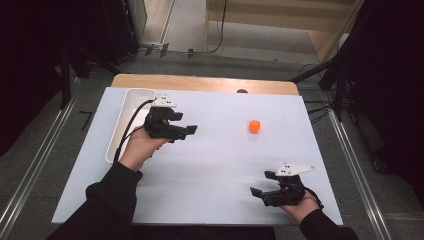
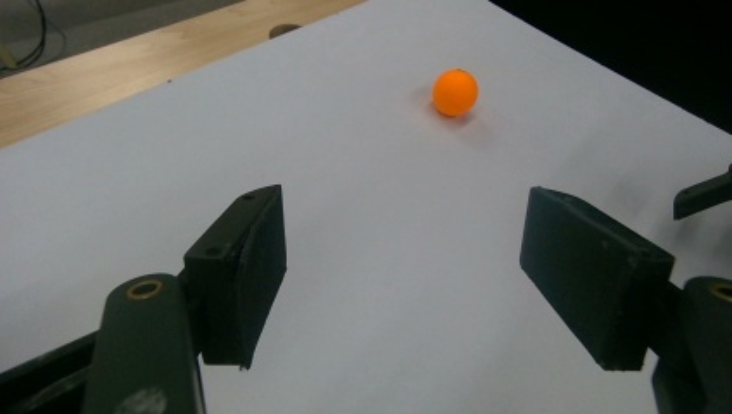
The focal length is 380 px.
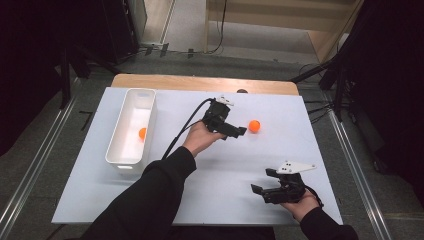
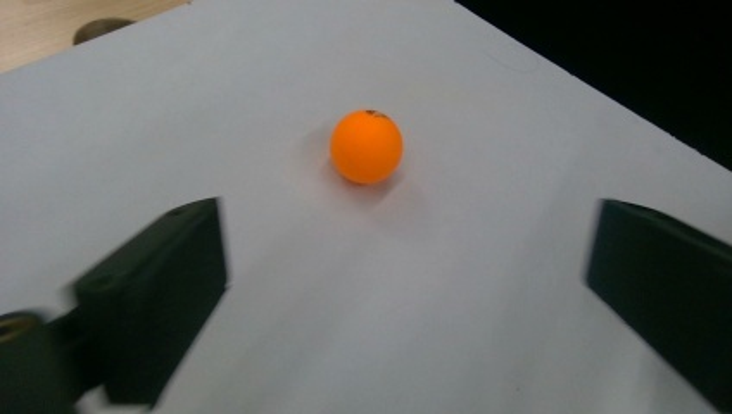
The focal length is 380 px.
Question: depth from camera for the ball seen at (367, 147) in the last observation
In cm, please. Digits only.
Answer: 19.3

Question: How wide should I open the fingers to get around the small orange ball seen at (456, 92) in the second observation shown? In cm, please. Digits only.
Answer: 3.6

